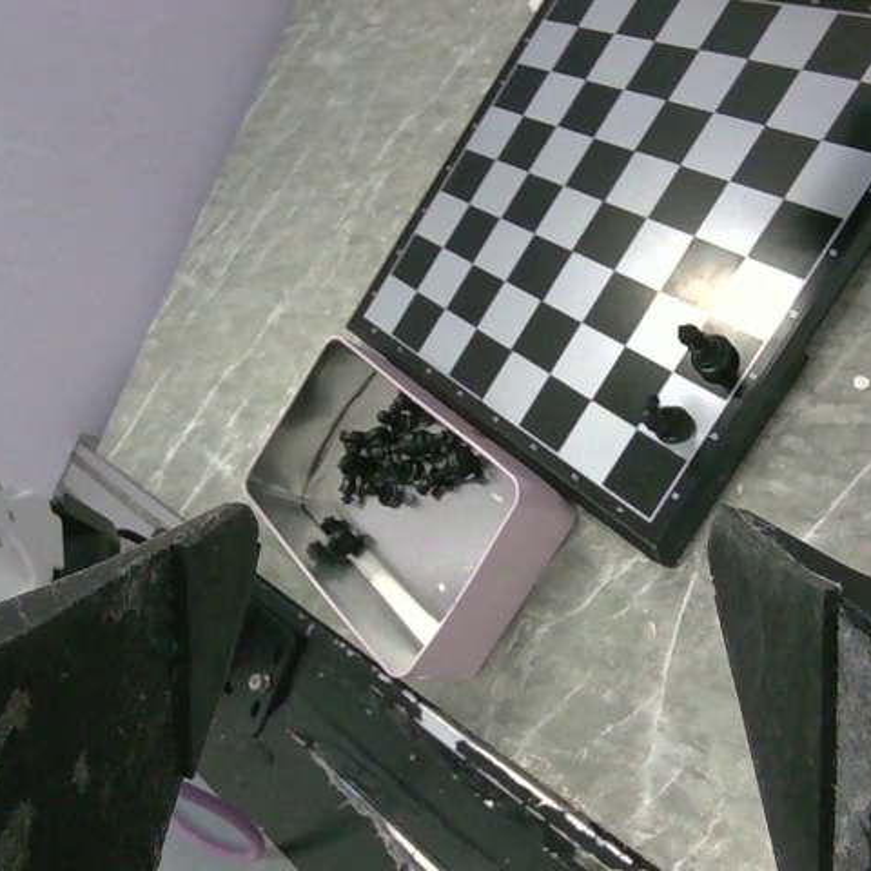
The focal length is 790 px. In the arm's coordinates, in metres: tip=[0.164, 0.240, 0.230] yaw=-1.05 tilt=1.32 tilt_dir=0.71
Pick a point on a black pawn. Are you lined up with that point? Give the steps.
Black pawn: pixel (714, 354)
Where the gripper would land, going straight down: (815, 647)
Error right in the image ≈ -0.019 m
Error up in the image ≈ 0.125 m
Image right, in the arm's axes = (cos(yaw), sin(yaw)) = (cos(-1.05), sin(-1.05)) = (0.498, -0.867)
Image up, in the arm's axes = (-sin(yaw), cos(yaw)) = (0.867, 0.498)
Move = error right × image right + error up × image up = -0.019 × (0.498, -0.867) + 0.125 × (0.867, 0.498) = (0.099, 0.079) m
Goal = tip + move = (0.164, 0.240) + (0.099, 0.079) = (0.263, 0.319) m
Length of the move = √(0.099² + 0.079²) = 0.127 m
Lined up (within 0.02 m)? 0.127 ≥ 0.02, so no
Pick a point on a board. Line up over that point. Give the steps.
Board: pixel (708, 137)
Where the gripper would land, going straight down: (815, 647)
Error right in the image ≈ -0.011 m
Error up in the image ≈ 0.250 m
Image right, in the arm's axes = (cos(yaw), sin(yaw)) = (cos(-1.05), sin(-1.05)) = (0.498, -0.867)
Image up, in the arm's axes = (-sin(yaw), cos(yaw)) = (0.867, 0.498)
Move = error right × image right + error up × image up = -0.011 × (0.498, -0.867) + 0.250 × (0.867, 0.498) = (0.211, 0.134) m
Goal = tip + move = (0.164, 0.240) + (0.211, 0.134) = (0.375, 0.374) m
Length of the move = √(0.211² + 0.134²) = 0.250 m
Lined up before the move (within 0.02 m)? 0.250 ≥ 0.02, so no
